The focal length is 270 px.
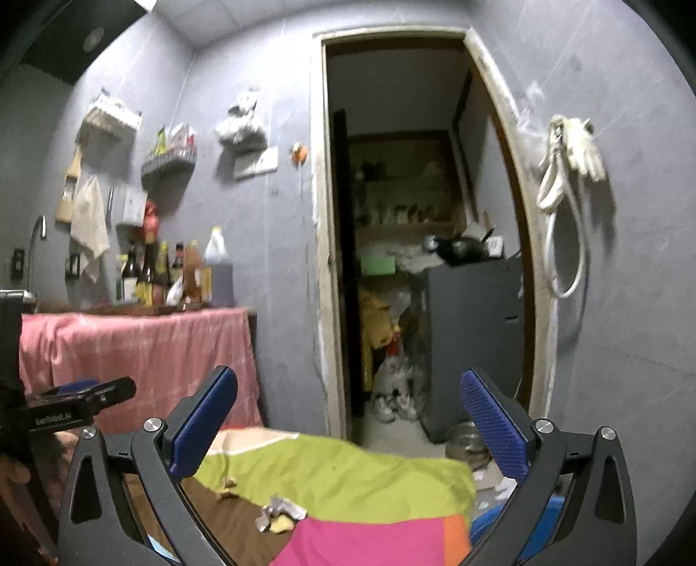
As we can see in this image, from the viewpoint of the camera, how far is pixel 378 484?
0.288 metres

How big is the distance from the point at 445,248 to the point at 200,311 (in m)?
1.170

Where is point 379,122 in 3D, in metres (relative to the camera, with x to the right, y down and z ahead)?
(0.280, -1.340, 1.834)

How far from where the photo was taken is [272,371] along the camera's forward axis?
81.0 cm

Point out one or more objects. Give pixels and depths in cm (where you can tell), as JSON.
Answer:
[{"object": "doorway", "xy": [413, 218], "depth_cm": 199.5}, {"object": "metal bowl", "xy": [466, 440], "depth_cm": 90.6}, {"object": "hose", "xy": [579, 226]}, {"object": "cloth", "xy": [348, 470], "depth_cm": 33.4}, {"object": "grey cabinet", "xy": [474, 340], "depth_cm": 105.5}, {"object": "scraps", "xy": [229, 481], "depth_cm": 29.2}]

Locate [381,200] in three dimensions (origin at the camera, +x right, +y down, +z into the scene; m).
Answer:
(0.291, -0.710, 2.036)

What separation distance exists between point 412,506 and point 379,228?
195.2 centimetres

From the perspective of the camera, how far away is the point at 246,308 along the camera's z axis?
811 mm

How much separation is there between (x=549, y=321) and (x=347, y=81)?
65.13 inches

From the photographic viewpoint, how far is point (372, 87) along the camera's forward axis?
4.497 ft

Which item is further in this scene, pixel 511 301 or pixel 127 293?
pixel 511 301

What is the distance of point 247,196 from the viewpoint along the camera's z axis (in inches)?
32.63

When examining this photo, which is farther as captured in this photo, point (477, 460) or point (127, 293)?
point (477, 460)

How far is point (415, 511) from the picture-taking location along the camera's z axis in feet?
0.726

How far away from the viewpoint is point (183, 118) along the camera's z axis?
90.1 cm

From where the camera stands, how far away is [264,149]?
0.814 m

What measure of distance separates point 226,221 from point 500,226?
140.3 cm

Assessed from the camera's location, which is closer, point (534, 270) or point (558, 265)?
point (558, 265)
